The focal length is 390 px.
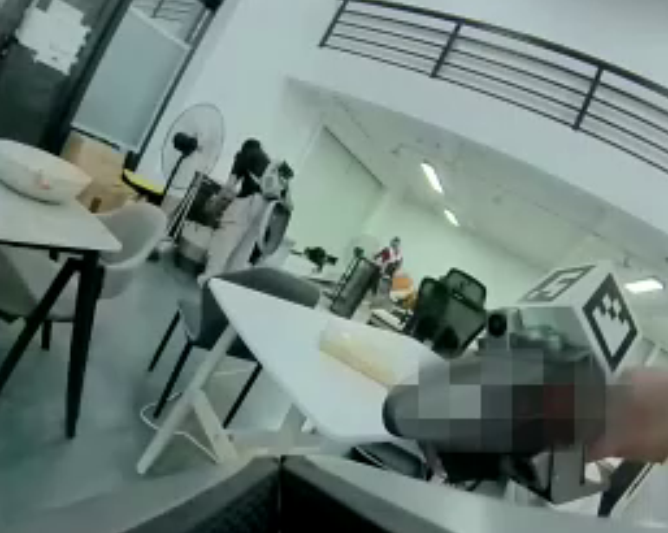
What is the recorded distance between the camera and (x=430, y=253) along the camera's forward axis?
21.048 ft

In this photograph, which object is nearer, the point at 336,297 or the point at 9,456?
the point at 9,456

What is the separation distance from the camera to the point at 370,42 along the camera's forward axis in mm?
4160

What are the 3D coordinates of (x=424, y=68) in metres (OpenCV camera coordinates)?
(0.993, -2.075, 3.931)

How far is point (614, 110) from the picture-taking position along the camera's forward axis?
320.0 cm

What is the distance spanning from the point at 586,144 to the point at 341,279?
3.862 m

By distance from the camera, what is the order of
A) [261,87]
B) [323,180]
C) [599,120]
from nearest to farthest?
[599,120] → [261,87] → [323,180]

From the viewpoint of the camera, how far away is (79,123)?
301.6 centimetres

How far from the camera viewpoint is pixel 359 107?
4399mm

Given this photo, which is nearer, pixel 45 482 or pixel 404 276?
pixel 45 482

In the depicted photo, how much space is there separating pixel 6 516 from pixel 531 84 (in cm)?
462.6

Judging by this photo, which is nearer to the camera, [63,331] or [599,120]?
[63,331]

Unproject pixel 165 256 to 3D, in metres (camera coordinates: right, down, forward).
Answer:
(-1.568, -0.103, 3.446)

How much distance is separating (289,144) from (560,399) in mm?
5012

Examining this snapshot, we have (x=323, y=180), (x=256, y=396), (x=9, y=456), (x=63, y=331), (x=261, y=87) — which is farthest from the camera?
(x=323, y=180)

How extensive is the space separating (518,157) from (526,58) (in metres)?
1.032

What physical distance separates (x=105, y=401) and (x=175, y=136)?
2488 millimetres

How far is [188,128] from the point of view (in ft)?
10.759

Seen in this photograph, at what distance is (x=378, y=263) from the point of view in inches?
239.99

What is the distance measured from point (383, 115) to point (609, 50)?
240.2 cm

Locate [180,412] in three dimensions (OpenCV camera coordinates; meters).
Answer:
(-0.456, 0.444, 1.084)

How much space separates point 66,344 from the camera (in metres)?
1.480

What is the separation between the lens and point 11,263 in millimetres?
971
